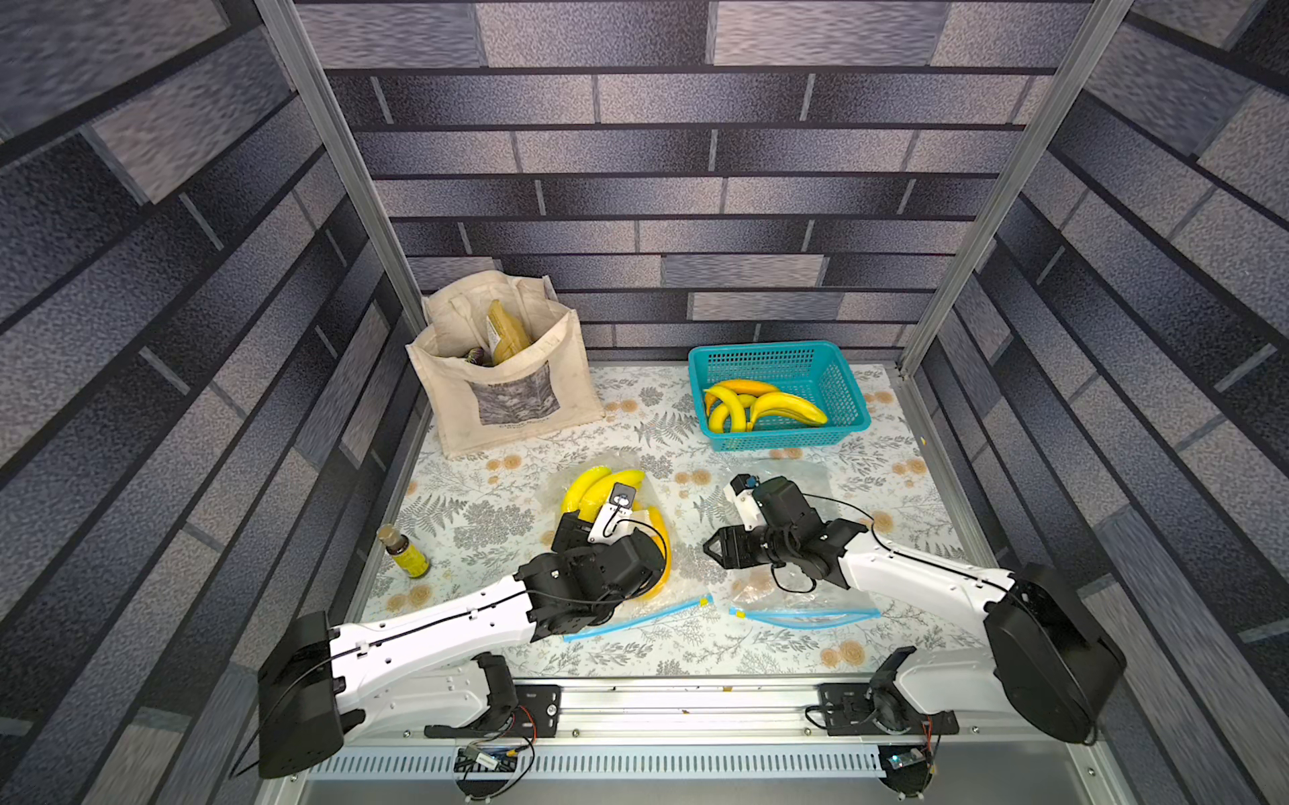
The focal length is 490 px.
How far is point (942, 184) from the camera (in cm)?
92.6
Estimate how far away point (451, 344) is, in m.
1.03
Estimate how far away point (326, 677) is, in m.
0.42
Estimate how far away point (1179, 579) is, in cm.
62.4
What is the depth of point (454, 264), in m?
1.05
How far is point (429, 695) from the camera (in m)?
0.56
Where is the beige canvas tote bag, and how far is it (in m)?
(550, 386), 0.986 m
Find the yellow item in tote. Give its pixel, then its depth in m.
(513, 336), 0.957 m
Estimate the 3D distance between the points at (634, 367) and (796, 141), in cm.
59.9
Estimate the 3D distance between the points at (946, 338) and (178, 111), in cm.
136.5
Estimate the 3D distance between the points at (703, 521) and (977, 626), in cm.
53.6
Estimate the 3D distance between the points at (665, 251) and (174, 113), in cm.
74.8
